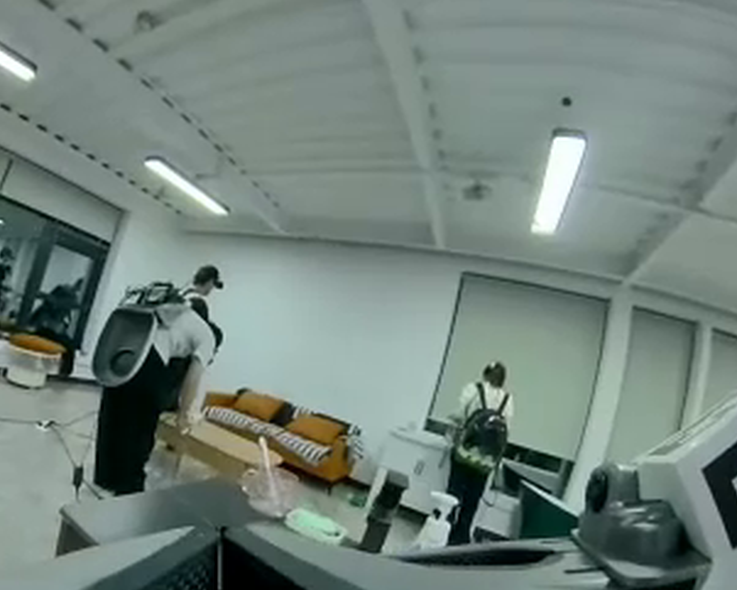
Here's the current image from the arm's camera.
How far apart, point to point, are the cup at column 270, row 490 and the surface at column 241, row 405? [feet] Return JSON.
=> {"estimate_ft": 11.4}
Between the surface at column 510, row 312 and the cup at column 270, row 490, what's closest to the camera? Return JSON.
=> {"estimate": "cup at column 270, row 490"}
Work out how far the surface at column 429, row 197 is from the camera's viewpoint. [feet] Return JSON.
=> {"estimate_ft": 10.5}
Would you say the surface at column 241, row 405 or the surface at column 302, row 231 is farther from the camera? Return JSON.
=> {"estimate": "surface at column 302, row 231"}
Find which of the surface at column 197, row 233 and the surface at column 145, row 192 lies farther from the camera. Return JSON.
=> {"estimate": "surface at column 197, row 233"}
Quick one: depth of the surface at column 380, row 429? [feet] Return JSON.
=> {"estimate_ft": 12.9}
Could you tell me how far apart the surface at column 302, row 231 and the surface at column 197, row 233 really are? [feet] Return JSON.
=> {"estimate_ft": 5.9}
